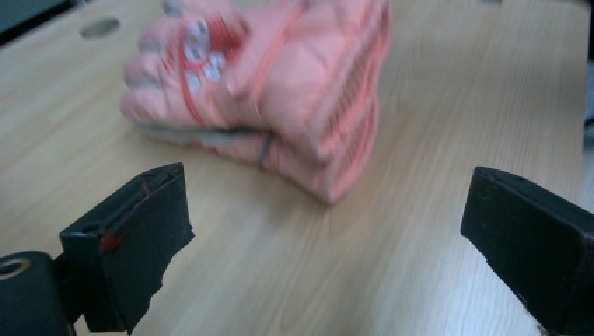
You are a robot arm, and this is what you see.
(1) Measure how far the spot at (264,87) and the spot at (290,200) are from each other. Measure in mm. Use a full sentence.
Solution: The estimated distance from the spot at (290,200) to the spot at (264,87) is 81 mm.
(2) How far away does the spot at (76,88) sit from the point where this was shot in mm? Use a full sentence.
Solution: From where the picture was taken, the spot at (76,88) is about 312 mm away.
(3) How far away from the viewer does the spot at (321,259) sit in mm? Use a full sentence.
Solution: Seen from the camera, the spot at (321,259) lies at a depth of 182 mm.
